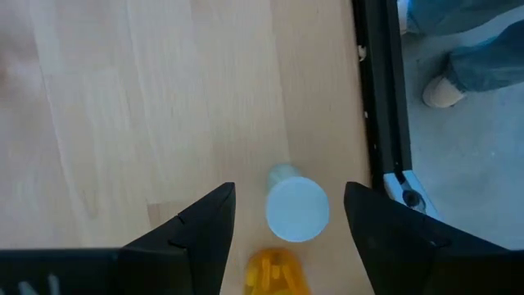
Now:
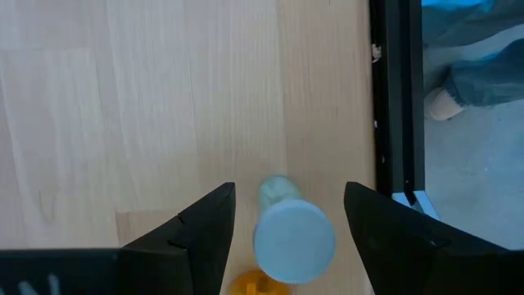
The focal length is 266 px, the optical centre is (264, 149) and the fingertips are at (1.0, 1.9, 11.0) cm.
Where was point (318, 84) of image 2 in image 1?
[313, 83]
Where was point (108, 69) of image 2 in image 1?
[133, 83]
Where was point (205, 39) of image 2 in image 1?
[214, 51]
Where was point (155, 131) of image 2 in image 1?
[176, 132]
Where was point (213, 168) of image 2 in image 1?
[227, 160]
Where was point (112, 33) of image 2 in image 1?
[135, 52]
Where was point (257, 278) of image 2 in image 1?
[271, 254]
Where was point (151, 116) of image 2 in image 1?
[172, 120]
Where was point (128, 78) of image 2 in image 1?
[151, 89]
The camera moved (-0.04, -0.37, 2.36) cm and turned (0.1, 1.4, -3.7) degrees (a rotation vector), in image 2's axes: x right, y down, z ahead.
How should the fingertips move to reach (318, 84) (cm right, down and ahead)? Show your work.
Match in image 1: (313, 83)
Lens distortion: small
With the camera's turn undone = (313, 83) rotated by (-0.1, -1.4, 3.7) degrees = (310, 87)
Disparity in x = 310 − 318 = -8 px, too small to triangulate
Estimated depth ≈ 14.3 cm
Right of the camera = (x − centre x) × depth ÷ focal length = (318 − 264) × 14.3 ÷ 266 = 2.9 cm
Down from the camera = (y − centre y) × depth ÷ focal length = (84 − 149) × 14.3 ÷ 266 = -3.5 cm
Offset = (right, down, depth) − fingertips = (2.9, -3.5, 14.3) − (1.0, 1.9, 11.0) = (1.9, -5.4, 3.3) cm
Would closing now pinch that exact spot? no
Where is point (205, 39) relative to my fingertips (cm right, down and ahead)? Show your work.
Match in image 1: (214, 51)
Lens distortion: small
With the camera's turn undone = (214, 51) rotated by (-0.1, -1.4, 3.7) degrees = (214, 48)
Disparity in x = 214 − 205 = 9 px, too small to triangulate
Estimated depth ≈ 13.8 cm
Right of the camera = (x − centre x) × depth ÷ focal length = (205 − 264) × 13.8 ÷ 266 = -3.1 cm
Down from the camera = (y − centre y) × depth ÷ focal length = (39 − 149) × 13.8 ÷ 266 = -5.7 cm
Offset = (right, down, depth) − fingertips = (-3.1, -5.7, 13.8) − (1.0, 1.9, 11.0) = (-4.1, -7.6, 2.8) cm
Would closing now pinch that exact spot? no
